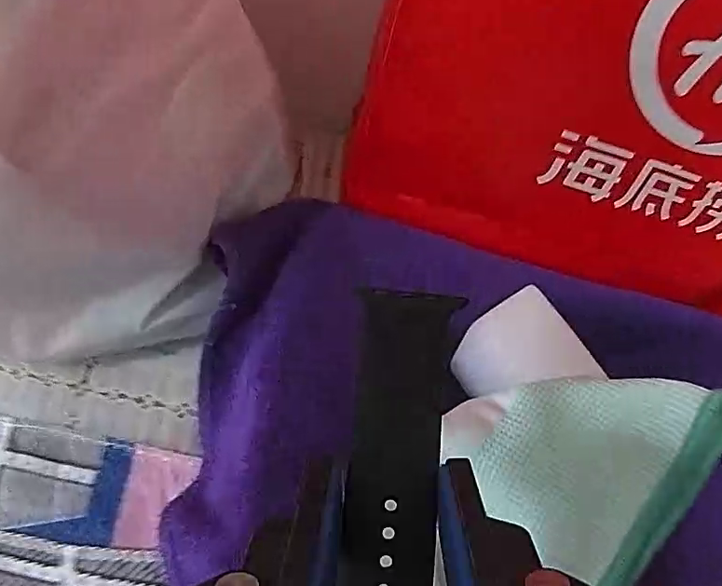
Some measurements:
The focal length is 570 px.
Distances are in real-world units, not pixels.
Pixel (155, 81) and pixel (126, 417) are 121 mm apart.
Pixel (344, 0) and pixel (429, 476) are 220 mm apart.
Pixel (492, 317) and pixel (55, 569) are 170 mm apart.
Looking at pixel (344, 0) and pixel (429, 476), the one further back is pixel (344, 0).
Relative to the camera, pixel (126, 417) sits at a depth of 192 mm.
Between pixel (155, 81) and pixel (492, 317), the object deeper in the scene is pixel (492, 317).
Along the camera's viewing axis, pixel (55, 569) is 154 mm out.
